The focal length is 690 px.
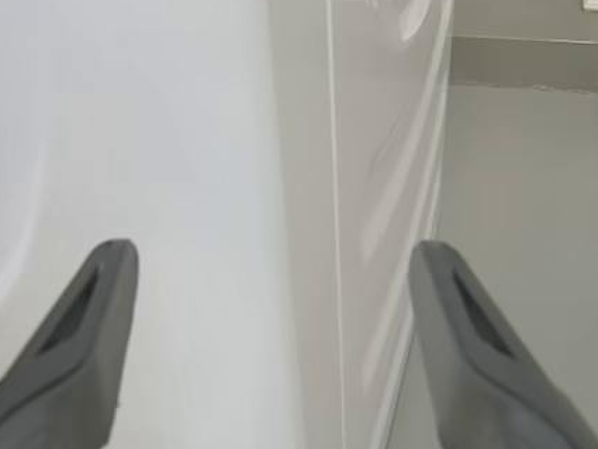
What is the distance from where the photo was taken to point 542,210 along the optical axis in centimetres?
73.0

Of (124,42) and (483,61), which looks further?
(483,61)

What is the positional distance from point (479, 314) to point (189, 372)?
17.4 centimetres

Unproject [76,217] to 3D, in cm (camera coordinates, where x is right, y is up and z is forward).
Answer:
(-7.0, 0.2, 20.8)

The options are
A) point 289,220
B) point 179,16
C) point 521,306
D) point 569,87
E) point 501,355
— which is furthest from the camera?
point 569,87

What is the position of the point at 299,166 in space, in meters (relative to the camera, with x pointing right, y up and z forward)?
(-0.001, 0.015, 0.184)

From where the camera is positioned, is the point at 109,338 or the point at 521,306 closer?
the point at 109,338

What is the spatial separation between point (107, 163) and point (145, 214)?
0.062ft

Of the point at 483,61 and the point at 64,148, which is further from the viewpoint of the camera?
the point at 483,61

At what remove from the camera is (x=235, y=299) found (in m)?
0.21

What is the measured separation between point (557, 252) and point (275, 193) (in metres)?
0.56

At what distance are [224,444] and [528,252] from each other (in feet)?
1.60

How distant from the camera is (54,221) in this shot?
21.4 cm

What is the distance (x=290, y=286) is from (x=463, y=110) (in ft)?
2.38

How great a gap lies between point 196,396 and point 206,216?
88 mm

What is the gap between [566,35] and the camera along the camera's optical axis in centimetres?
87.8

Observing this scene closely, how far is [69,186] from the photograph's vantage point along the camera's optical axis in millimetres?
201

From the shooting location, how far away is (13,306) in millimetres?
251

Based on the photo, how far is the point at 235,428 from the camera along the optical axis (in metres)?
0.26

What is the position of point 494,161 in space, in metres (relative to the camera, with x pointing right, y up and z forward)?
(0.221, 0.073, 0.797)

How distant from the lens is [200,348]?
9.16 inches

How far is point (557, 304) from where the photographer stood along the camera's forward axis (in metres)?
0.63

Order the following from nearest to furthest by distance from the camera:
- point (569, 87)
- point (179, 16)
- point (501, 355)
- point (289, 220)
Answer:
1. point (501, 355)
2. point (179, 16)
3. point (289, 220)
4. point (569, 87)
